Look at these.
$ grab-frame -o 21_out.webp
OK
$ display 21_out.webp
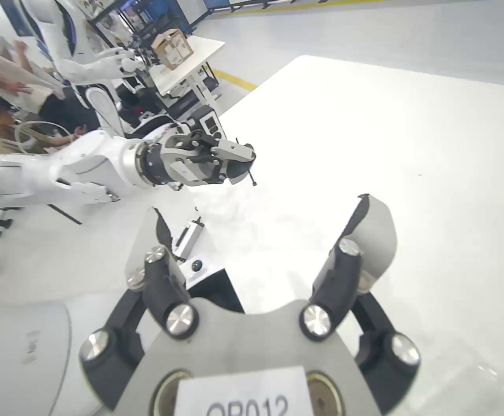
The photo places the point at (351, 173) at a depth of 33 centimetres.
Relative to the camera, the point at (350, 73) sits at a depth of 45 centimetres.
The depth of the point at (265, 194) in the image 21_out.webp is 39 centimetres.
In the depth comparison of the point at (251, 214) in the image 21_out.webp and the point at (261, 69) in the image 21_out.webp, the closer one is the point at (251, 214) in the image 21_out.webp.
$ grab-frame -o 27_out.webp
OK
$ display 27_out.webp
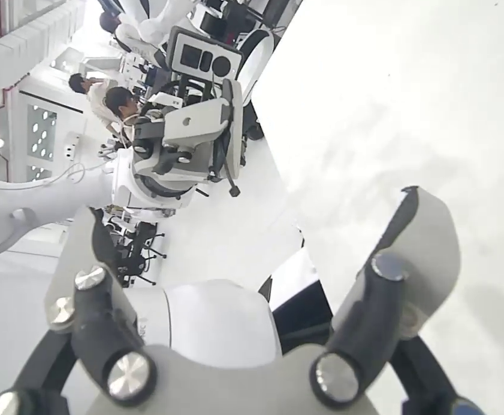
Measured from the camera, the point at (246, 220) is 202 centimetres away.
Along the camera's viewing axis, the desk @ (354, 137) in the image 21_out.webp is 37 centimetres out.
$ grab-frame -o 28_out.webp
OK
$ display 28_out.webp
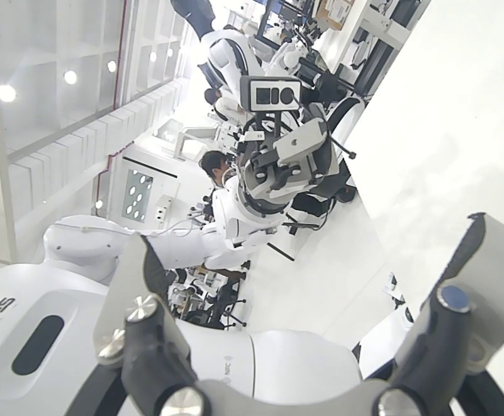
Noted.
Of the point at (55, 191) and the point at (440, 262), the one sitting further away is the point at (55, 191).
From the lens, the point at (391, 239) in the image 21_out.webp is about 8 centimetres away.
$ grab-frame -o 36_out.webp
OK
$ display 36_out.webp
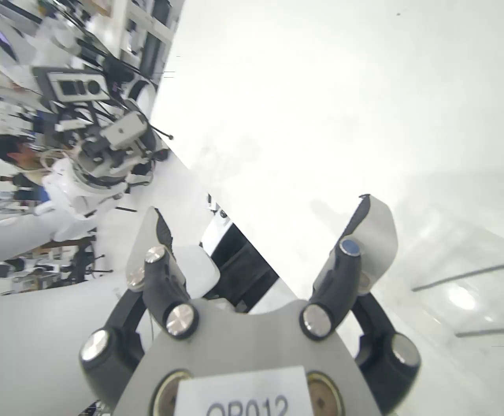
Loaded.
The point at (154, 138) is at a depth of 22 centimetres.
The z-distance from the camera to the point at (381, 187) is 21 centimetres.
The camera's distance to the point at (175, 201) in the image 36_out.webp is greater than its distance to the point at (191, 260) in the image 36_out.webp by 128 centimetres.
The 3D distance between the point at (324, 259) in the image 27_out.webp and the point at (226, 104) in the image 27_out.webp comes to 23 centimetres.
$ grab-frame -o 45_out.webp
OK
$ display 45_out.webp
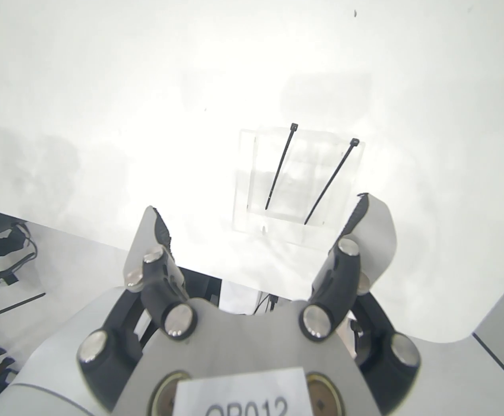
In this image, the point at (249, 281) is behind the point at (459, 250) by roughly 9 centimetres.
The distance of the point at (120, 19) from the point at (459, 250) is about 40 centimetres.
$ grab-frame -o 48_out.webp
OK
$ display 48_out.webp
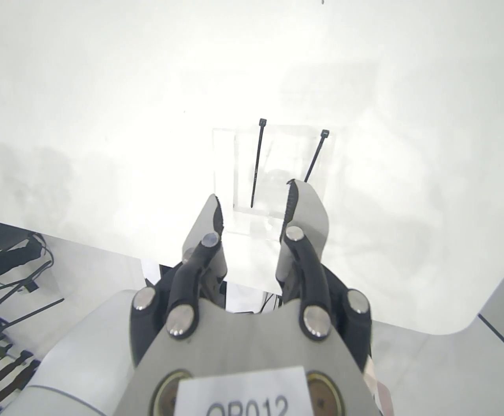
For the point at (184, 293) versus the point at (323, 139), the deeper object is the point at (323, 139).
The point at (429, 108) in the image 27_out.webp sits 23 centimetres from the camera.
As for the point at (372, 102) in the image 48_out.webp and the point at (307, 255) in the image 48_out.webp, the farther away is the point at (372, 102) in the image 48_out.webp.
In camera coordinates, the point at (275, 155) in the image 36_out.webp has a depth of 31 centimetres.
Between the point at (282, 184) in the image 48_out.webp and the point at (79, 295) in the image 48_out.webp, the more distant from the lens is the point at (79, 295) in the image 48_out.webp.
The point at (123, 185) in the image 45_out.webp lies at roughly 26 centimetres from the camera.
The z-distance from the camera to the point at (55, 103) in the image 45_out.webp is 23 centimetres.
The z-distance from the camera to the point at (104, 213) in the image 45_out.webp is 29 centimetres.
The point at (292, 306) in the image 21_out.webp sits 6 centimetres from the camera.
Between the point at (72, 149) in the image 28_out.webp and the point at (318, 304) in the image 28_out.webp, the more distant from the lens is the point at (72, 149) in the image 28_out.webp.
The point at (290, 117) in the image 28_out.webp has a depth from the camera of 33 centimetres.
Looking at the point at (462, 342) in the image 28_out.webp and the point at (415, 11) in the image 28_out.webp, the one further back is the point at (415, 11) in the image 28_out.webp.
